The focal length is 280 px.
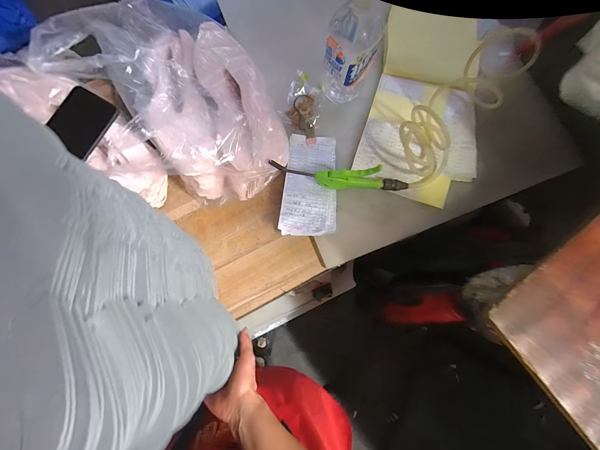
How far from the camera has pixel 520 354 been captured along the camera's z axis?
1.061 ft

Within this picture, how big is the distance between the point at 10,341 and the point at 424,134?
0.63m

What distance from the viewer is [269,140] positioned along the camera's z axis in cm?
46.7

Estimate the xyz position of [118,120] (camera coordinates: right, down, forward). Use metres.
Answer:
(-0.287, -0.165, 0.435)

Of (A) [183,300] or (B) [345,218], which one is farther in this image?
(B) [345,218]

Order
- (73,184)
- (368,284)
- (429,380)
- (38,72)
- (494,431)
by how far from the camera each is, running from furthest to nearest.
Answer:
1. (429,380)
2. (494,431)
3. (368,284)
4. (38,72)
5. (73,184)

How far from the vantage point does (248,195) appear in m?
0.55

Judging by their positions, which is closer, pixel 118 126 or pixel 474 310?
pixel 474 310

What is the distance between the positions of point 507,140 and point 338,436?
0.75 m

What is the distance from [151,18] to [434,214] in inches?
24.21

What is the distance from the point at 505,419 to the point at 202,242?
1362mm

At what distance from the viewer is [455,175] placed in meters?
0.54

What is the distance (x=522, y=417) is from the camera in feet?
3.44

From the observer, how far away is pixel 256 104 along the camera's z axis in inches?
18.32

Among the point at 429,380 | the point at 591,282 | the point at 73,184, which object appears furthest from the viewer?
the point at 429,380

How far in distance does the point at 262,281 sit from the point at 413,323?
90.6cm

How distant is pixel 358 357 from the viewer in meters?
1.04

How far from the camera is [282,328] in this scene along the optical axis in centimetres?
113.0

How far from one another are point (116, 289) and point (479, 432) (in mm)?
1522

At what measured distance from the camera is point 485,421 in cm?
113.5

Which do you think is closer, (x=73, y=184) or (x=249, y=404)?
(x=73, y=184)

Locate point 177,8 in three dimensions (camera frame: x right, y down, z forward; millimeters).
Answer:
(-216, -381, 485)

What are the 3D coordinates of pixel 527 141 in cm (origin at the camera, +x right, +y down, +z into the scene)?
(47.6, -17.6, 57.7)
